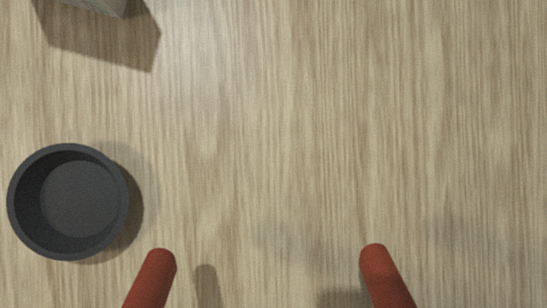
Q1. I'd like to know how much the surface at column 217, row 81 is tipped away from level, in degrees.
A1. 0 deg

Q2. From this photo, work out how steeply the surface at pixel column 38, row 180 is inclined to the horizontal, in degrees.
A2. 58 deg

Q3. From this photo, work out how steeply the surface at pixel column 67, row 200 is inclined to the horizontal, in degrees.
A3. 0 deg

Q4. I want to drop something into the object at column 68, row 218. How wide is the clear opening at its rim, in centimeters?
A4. 5 cm

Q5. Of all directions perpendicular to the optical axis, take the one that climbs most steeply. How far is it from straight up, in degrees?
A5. 87 deg

